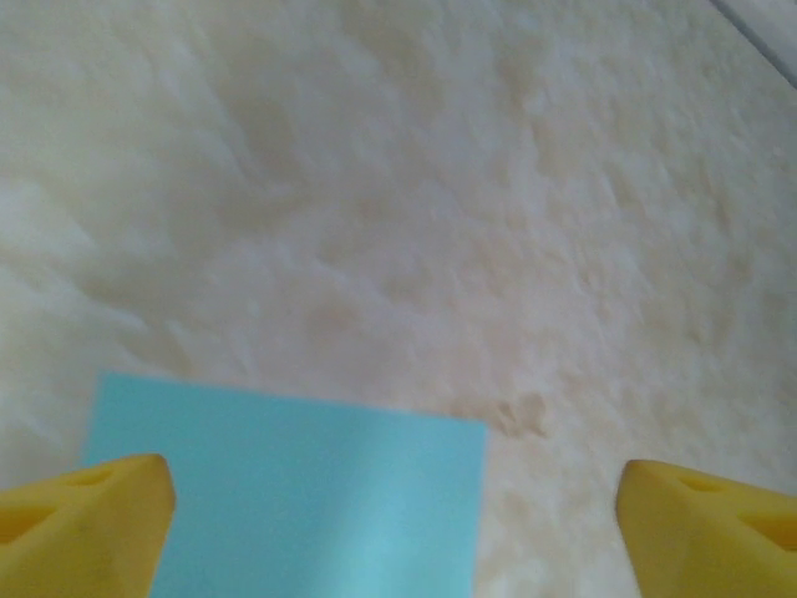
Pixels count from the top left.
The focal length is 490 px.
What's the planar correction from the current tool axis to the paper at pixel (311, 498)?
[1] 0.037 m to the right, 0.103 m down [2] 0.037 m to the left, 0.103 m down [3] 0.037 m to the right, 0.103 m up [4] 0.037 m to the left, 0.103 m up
[2] 0.037 m to the left, 0.103 m down
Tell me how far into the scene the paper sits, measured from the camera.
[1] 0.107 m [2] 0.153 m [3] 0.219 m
[3] 0.219 m
